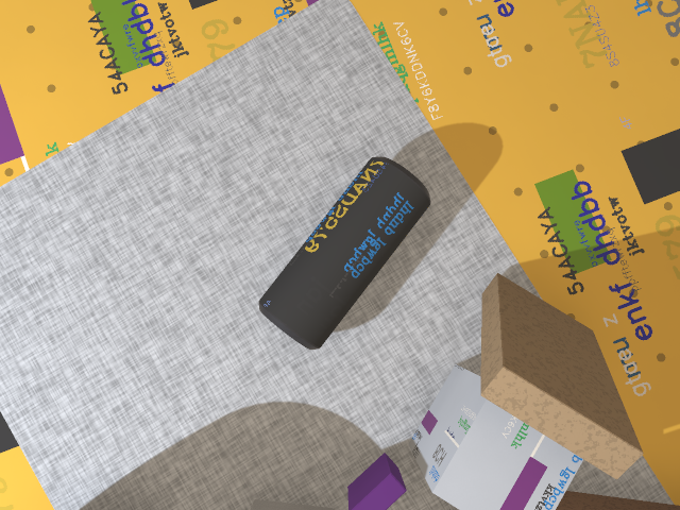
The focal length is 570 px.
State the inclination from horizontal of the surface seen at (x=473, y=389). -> approx. 90°
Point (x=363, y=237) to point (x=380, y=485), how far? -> approx. 156 mm
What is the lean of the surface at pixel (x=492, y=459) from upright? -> approx. 90°
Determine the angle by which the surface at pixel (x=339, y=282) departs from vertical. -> approx. 68°
